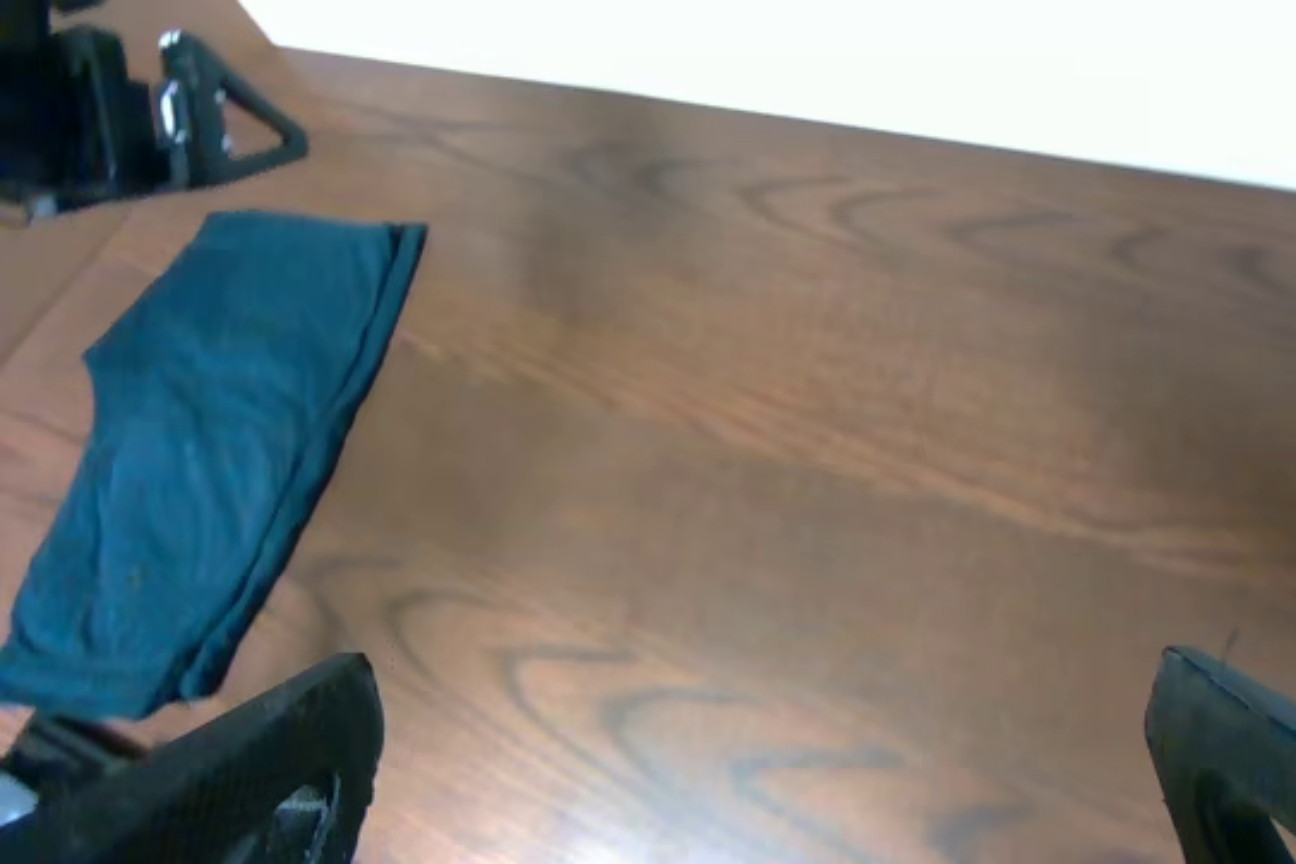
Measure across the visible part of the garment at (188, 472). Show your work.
Real size ~ 50.8 cm
Edges: (95, 716), (288, 214)
Size in the image = sqrt((288 - 95)**2 + (716 - 214)**2) = 538 px
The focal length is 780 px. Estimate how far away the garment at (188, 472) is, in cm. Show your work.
Distance from the camera = focal length * real size / size in the image = 780 * 50.8 / 538 = 73.7 cm
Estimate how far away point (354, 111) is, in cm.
90.8
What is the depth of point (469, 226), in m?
0.790
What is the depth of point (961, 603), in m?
0.545
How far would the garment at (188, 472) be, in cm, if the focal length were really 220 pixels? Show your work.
Distance from the camera = focal length * real size / size in the image = 220 * 50.8 / 538 = 20.8 cm
